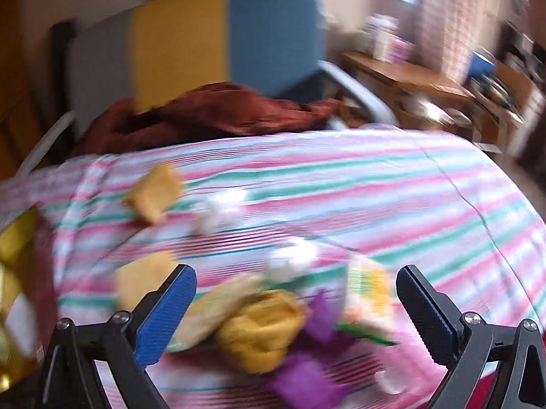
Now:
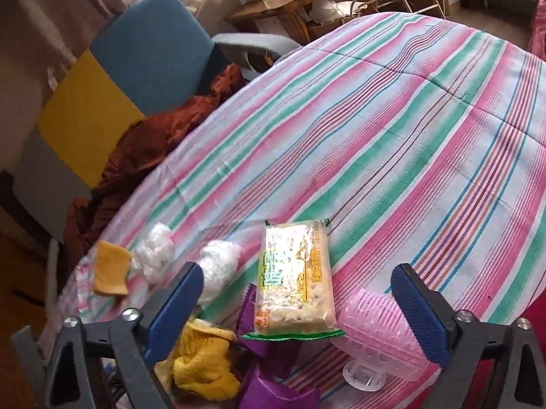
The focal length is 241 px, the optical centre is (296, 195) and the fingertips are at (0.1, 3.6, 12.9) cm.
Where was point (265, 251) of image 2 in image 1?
[355, 269]
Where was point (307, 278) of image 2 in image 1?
[382, 300]
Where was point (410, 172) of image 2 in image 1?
[449, 268]
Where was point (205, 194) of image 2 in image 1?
[293, 194]
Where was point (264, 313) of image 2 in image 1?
[357, 310]
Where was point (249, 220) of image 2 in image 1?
[329, 238]
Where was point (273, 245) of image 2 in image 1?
[365, 268]
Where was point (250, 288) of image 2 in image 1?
[321, 289]
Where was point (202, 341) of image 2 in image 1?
[286, 312]
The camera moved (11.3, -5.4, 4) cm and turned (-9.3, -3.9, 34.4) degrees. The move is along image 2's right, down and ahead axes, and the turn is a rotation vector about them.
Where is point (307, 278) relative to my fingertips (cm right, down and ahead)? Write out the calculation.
In image 1: (382, 300)
Lens distortion: too large to triangulate
Depth by eye ≈ 15.0 cm
Right of the camera ≈ 0.7 cm
Down from the camera ≈ 5.4 cm
Offset = (right, down, depth) - fingertips = (0.7, 5.4, 15.0) - (0.1, 3.6, 12.9) = (0.6, 1.8, 2.1) cm
Between the fingers? no
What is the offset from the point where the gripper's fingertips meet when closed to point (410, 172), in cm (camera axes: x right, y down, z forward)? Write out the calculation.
In image 1: (449, 268)
Lens distortion: too large to triangulate
Depth by eye ≈ 19.5 cm
Right of the camera ≈ 10.2 cm
Down from the camera ≈ -2.1 cm
Offset = (right, down, depth) - fingertips = (10.2, -2.1, 19.5) - (0.1, 3.6, 12.9) = (10.1, -5.7, 6.6) cm
Between the fingers? no
